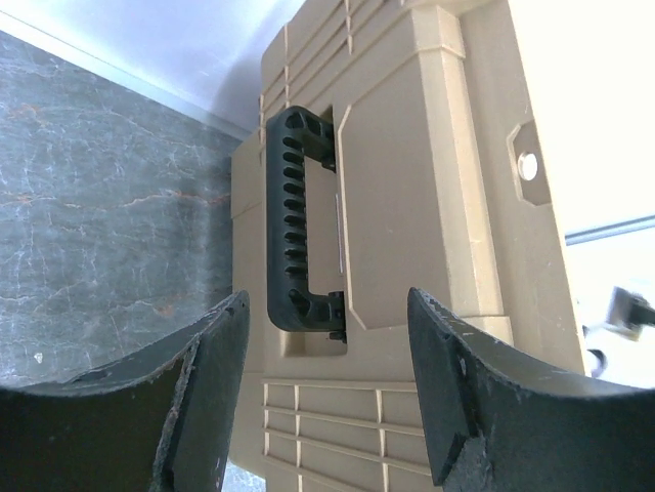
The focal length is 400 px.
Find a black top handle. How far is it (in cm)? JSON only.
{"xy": [299, 135], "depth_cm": 24.7}
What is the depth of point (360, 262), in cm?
23.5
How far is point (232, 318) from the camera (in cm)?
12.4
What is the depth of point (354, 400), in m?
0.224
